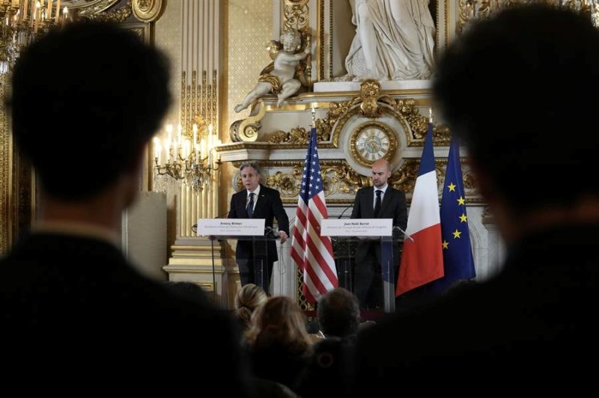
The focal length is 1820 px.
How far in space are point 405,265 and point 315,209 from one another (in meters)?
0.85

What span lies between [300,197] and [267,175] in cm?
185

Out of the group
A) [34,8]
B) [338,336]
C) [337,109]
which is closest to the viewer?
[338,336]

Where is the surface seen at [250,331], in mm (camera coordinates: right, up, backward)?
(-146, -396, -5428)

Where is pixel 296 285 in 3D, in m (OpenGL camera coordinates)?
(-0.02, -0.79, -16.61)

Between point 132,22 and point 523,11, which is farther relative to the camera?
point 132,22

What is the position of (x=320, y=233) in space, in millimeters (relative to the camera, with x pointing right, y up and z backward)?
(160, -271, -14142)

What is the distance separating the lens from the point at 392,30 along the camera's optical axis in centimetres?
1648

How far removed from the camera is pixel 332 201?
16.3 metres

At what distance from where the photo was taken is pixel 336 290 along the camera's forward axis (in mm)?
6512

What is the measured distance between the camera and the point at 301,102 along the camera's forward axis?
16671mm

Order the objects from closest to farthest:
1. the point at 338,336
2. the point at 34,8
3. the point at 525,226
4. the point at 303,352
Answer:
1. the point at 525,226
2. the point at 303,352
3. the point at 338,336
4. the point at 34,8

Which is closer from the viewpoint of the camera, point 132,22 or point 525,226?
point 525,226

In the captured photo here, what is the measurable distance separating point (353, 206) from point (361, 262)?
1.16 meters

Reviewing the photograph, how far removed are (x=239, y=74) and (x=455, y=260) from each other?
4.09 metres

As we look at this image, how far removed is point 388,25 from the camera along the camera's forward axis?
1652cm

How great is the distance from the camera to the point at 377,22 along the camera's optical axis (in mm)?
16521

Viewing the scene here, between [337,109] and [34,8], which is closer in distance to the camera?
[34,8]

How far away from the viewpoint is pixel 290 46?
16.6m

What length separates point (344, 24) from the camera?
56.6ft

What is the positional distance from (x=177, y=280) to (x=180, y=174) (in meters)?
0.99

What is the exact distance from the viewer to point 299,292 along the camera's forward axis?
1667 cm

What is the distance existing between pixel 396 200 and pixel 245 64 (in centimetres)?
411
